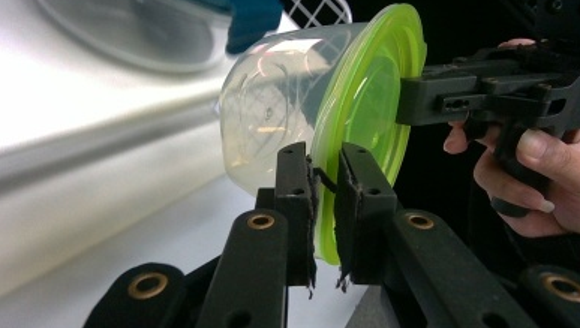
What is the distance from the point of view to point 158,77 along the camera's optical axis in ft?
1.52

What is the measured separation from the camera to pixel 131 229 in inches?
13.28

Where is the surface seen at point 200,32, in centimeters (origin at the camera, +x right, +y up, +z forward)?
(-16.5, 24.2, 59.3)

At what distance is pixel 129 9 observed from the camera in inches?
20.44

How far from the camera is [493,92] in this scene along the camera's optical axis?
0.543 ft

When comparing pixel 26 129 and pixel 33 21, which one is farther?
pixel 33 21

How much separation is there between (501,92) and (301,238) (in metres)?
0.15

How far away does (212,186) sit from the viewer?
42.4 cm

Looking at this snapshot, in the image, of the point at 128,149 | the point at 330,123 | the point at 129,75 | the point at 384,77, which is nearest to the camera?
the point at 330,123

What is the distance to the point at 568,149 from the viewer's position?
0.19 meters

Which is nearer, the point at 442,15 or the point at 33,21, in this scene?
the point at 33,21

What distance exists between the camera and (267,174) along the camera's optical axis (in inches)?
6.69

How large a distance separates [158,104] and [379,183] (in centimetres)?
41.0

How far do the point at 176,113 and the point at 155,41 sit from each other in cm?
15.5

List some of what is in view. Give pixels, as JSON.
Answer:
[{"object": "clear plastic container", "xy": [273, 116]}]

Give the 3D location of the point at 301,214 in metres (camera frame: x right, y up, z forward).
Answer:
(0.003, -0.012, 0.078)

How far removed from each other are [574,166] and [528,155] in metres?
0.03

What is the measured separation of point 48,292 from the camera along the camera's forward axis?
0.893ft
